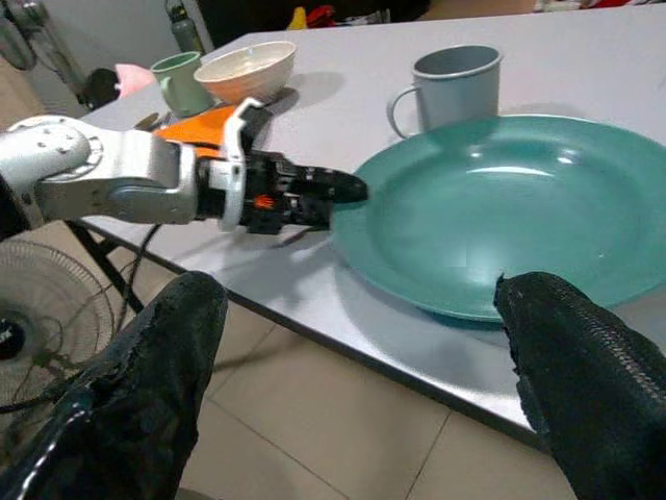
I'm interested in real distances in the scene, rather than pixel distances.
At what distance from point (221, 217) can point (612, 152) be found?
0.919ft

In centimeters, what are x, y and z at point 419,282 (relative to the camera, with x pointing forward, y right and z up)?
(27.9, 5.7, -2.4)

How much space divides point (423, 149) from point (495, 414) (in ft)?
0.754

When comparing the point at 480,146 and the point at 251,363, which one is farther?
the point at 251,363

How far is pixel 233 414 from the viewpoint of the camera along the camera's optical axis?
3.237 ft

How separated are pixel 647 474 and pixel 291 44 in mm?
676

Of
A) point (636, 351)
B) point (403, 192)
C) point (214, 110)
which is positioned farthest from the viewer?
point (214, 110)

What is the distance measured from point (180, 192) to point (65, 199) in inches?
2.58

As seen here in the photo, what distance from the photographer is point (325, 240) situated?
1.143 feet

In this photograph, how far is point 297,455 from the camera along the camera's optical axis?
0.888m

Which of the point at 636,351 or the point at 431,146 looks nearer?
the point at 636,351

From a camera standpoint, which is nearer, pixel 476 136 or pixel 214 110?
pixel 476 136

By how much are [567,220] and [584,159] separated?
0.191 ft

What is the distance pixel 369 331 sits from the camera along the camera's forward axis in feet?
0.876

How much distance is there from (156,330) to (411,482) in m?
0.881

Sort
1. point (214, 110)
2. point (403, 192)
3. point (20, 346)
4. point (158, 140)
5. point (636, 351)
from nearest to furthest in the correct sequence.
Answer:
point (636, 351) → point (158, 140) → point (403, 192) → point (214, 110) → point (20, 346)

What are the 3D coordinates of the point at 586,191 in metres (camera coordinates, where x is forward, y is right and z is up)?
(0.300, 0.181, 0.039)

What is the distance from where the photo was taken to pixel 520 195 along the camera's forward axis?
321 mm

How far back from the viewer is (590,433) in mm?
66

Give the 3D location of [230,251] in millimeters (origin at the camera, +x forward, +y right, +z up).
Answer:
(374, -91, -5)

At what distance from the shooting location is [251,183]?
0.291 metres

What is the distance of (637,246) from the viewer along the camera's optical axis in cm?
24.4

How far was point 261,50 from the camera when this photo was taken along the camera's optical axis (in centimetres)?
68.7
